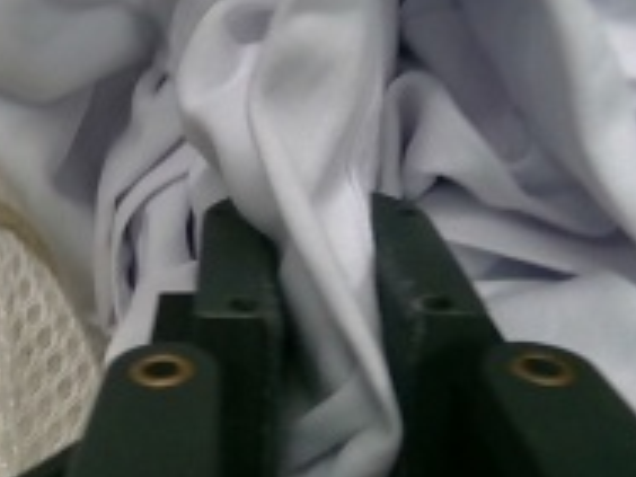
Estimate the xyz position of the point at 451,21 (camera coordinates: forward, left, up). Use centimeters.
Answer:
(11.0, -1.9, 3.2)

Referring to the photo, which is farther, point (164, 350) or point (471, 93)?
point (471, 93)

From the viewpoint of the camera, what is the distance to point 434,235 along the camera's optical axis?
0.091m

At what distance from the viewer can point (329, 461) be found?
0.080 meters

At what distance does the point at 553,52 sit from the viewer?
0.099 m

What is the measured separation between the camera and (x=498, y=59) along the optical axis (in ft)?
0.345

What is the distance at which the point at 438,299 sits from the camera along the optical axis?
0.263ft

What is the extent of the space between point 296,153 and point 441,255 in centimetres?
2.0

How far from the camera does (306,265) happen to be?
0.084 metres

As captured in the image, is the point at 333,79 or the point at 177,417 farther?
the point at 333,79

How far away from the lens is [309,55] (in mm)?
88

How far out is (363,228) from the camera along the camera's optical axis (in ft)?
0.295

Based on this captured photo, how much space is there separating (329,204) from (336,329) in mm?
15

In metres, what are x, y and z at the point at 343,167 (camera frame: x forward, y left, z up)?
(0.090, -0.003, 0.009)

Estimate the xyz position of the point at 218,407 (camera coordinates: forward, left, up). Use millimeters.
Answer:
(65, 9, -15)

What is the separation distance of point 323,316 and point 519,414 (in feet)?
0.081

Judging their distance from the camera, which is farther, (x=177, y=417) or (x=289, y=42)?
(x=289, y=42)

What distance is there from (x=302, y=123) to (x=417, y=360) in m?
0.030

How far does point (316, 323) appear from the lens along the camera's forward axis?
0.084 meters
